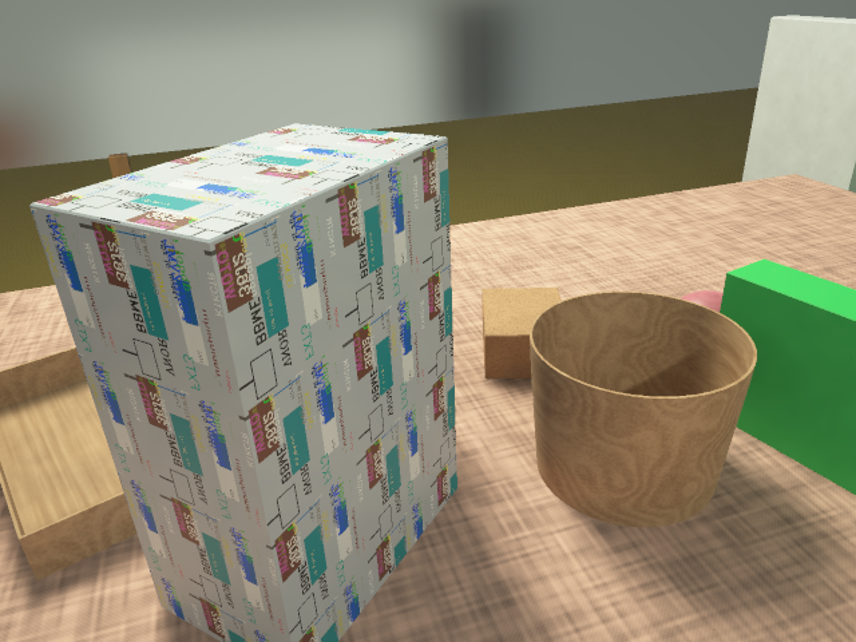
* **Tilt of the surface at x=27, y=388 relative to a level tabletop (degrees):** 90 deg
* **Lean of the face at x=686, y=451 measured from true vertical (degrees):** 4 deg
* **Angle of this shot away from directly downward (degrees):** 62 deg
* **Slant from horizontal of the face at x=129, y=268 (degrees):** 90 deg
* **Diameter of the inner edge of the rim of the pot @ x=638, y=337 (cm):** 13 centimeters
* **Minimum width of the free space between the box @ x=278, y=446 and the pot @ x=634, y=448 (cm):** 5 centimeters
